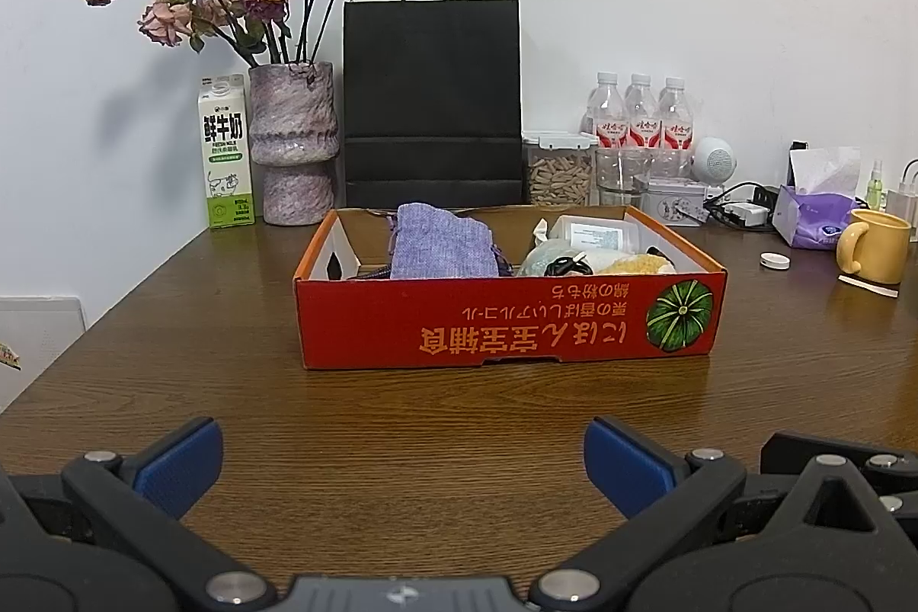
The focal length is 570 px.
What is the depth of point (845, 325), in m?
0.444
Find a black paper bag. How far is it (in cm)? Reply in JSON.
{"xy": [433, 99], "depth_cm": 78.0}
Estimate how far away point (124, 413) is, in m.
0.365
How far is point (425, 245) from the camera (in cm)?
47.7
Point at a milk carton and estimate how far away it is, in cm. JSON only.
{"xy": [228, 152], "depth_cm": 82.3}
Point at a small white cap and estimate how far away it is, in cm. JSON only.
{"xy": [775, 261], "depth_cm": 60.7}
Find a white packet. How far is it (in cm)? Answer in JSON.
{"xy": [596, 234], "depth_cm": 54.8}
